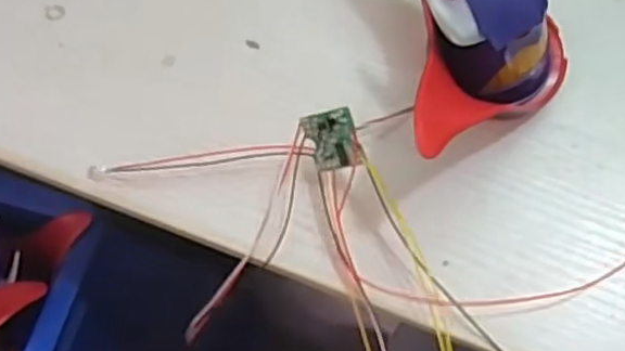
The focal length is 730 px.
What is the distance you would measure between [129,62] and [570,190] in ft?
0.694

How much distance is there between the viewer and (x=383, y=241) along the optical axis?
1.041 ft

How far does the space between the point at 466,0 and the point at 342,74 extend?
0.084 meters

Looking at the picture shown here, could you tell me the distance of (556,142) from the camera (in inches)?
12.52

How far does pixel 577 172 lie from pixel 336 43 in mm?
126

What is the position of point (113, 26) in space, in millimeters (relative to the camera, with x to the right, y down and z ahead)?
(-96, -73, 361)

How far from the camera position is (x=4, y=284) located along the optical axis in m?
0.467

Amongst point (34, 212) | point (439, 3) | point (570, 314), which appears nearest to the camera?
point (439, 3)

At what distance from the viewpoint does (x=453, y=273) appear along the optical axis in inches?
12.07

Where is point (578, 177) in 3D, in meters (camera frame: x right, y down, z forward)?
(0.117, 0.001, 0.313)

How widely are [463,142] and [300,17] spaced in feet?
0.330

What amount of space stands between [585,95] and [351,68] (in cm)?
10.9

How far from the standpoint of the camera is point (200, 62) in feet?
1.143

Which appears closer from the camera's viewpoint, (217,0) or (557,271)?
(557,271)

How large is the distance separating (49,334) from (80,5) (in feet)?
0.671

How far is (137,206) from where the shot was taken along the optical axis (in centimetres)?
33.6

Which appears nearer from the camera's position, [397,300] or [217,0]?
[397,300]

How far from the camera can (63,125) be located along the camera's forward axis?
0.346 m

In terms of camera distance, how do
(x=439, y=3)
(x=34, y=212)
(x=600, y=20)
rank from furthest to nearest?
1. (x=34, y=212)
2. (x=600, y=20)
3. (x=439, y=3)

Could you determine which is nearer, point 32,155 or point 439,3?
point 439,3

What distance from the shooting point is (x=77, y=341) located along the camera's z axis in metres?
0.506

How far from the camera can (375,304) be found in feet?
1.007

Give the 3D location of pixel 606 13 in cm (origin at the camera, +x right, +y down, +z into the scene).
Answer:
(13.9, -7.7, 33.2)
